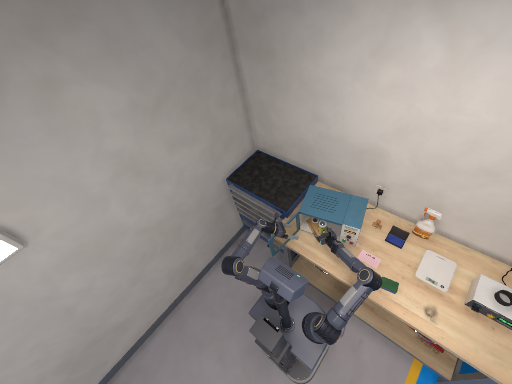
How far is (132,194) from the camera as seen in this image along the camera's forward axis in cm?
157.7

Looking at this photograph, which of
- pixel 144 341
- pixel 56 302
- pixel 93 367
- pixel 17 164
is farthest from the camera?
pixel 144 341

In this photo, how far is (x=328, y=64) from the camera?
133.1cm

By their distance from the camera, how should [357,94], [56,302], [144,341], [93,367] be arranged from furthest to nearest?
[144,341], [93,367], [56,302], [357,94]

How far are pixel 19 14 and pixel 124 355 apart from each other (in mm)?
2534

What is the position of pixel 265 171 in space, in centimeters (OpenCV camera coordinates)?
(8.6, -18.6, 217.1)

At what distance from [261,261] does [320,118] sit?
1.673m

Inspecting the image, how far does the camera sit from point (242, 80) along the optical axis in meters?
1.864

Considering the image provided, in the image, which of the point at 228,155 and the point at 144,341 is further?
the point at 144,341

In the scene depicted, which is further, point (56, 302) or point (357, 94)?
point (56, 302)

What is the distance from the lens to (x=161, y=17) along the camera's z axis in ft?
4.175

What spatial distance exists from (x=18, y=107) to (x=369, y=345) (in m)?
2.746

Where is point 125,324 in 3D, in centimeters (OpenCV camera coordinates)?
(-110.9, 112.6, 203.8)

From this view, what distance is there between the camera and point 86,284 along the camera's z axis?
1.595m

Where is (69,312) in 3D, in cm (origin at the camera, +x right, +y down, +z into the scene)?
(-123.3, 79.7, 158.6)

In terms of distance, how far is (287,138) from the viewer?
1.980 m

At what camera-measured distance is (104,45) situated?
1.138 metres

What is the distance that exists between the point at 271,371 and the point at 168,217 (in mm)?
1550

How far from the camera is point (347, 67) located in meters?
1.275

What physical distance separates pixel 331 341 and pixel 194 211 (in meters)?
1.417

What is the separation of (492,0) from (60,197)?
6.572 ft

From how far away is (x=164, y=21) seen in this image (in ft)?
4.238

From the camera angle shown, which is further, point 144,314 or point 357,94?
point 144,314
